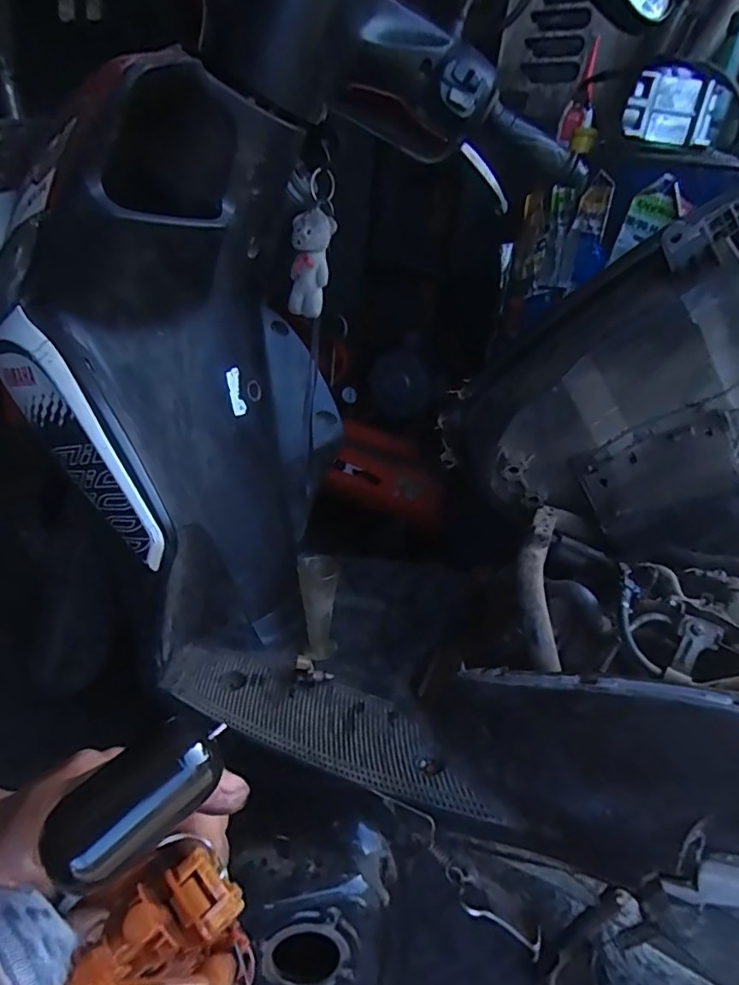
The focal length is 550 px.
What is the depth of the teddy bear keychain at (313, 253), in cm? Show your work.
Opposite edges: (320, 167), (305, 318)
Real size ≈ 17.3 cm
Apparent size = √((320 - 305)² + (318 - 167)²) = 152 px
Distance from the camera = focal length · real size / apparent size = 550 · 17.3 / 152 = 62.6 cm
